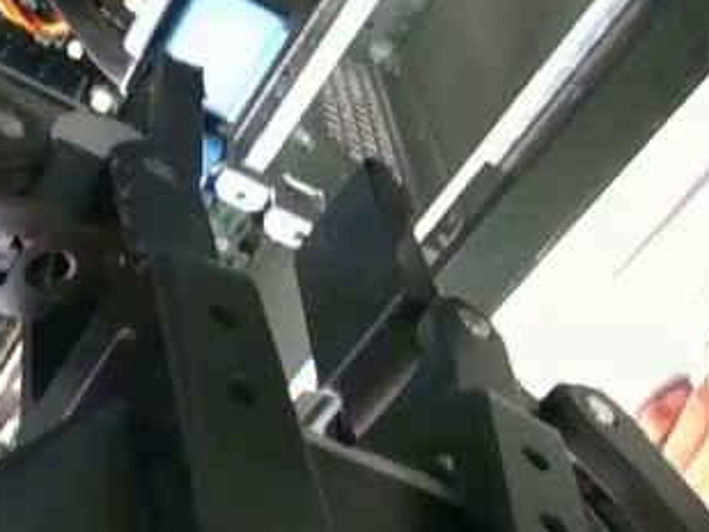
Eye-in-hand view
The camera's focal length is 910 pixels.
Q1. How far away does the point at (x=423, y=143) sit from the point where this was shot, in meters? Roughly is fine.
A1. About 0.30 m

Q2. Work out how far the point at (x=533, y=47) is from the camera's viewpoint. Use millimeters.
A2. About 257 mm

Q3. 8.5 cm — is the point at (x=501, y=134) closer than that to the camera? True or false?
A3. False

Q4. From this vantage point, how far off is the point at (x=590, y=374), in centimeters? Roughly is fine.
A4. About 48 cm

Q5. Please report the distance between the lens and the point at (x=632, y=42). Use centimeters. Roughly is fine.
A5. About 19 cm

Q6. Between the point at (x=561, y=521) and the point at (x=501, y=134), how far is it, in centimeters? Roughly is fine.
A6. About 12 cm

